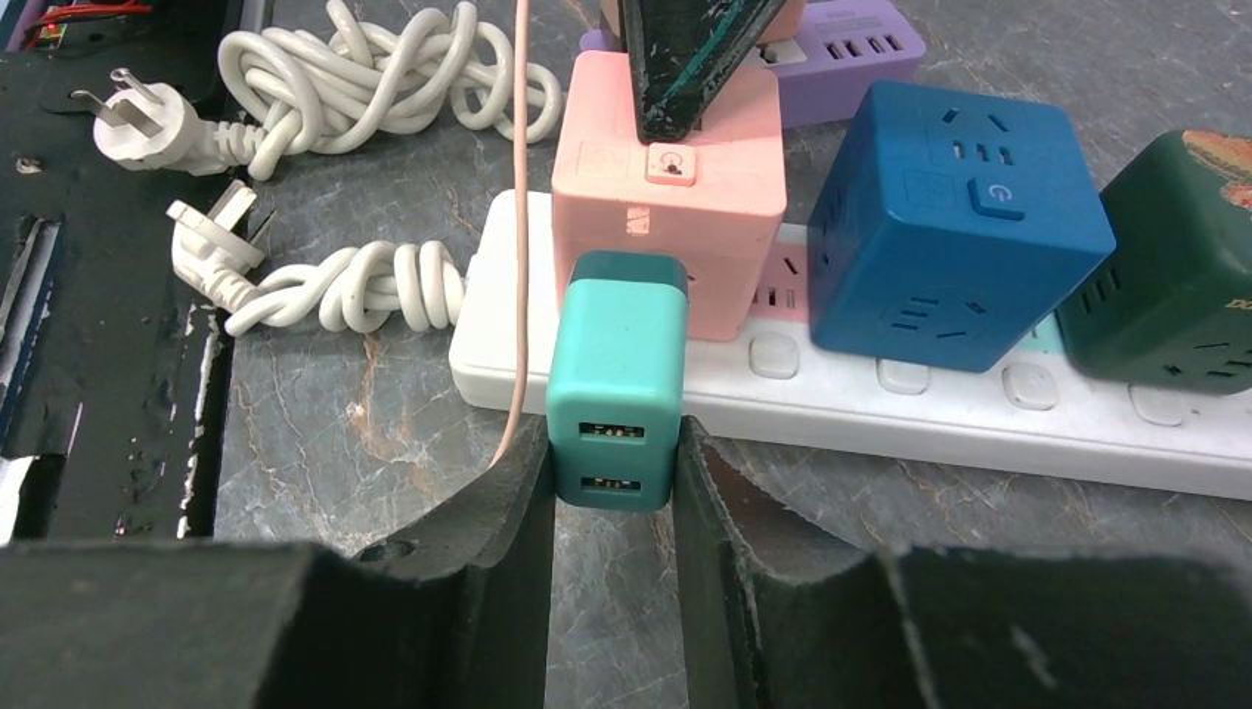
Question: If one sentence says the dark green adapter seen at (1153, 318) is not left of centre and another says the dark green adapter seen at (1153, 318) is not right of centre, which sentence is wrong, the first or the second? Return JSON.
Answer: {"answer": "the second"}

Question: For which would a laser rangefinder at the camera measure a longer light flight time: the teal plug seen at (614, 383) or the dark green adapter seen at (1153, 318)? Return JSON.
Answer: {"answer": "the dark green adapter"}

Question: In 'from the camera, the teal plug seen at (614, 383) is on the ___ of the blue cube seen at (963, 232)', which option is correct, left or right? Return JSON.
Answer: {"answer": "left"}

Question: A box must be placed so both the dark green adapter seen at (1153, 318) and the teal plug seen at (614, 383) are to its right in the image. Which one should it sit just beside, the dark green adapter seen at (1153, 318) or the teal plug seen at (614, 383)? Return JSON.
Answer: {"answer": "the teal plug"}

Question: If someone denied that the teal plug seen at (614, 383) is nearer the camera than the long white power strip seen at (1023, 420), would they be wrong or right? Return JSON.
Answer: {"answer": "wrong"}

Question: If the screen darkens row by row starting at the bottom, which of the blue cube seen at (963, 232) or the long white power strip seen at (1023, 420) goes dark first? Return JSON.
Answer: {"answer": "the long white power strip"}

